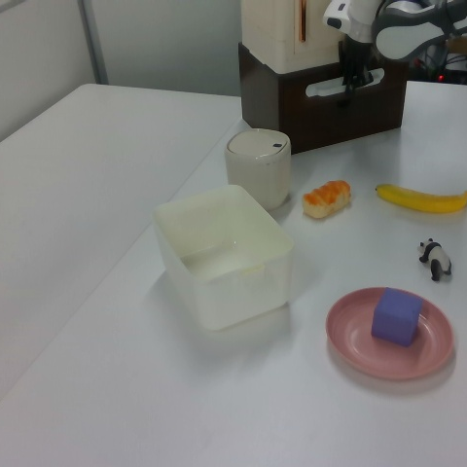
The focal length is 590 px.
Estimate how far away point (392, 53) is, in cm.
108.4
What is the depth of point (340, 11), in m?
1.212
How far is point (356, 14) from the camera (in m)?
1.172
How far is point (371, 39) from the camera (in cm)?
120.8
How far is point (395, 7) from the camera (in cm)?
106.9
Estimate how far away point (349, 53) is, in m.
1.265
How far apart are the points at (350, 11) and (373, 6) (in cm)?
6.1
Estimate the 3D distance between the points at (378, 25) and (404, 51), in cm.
6.5
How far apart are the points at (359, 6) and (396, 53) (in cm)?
14.5
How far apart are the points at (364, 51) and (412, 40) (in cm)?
20.1
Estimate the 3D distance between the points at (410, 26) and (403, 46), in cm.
3.7
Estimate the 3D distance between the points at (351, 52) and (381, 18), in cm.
19.0
